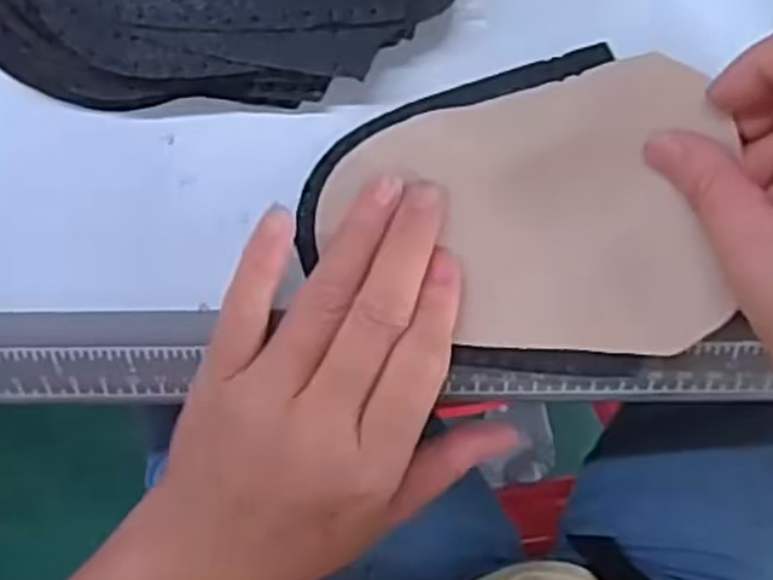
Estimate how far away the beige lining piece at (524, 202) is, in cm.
28.3
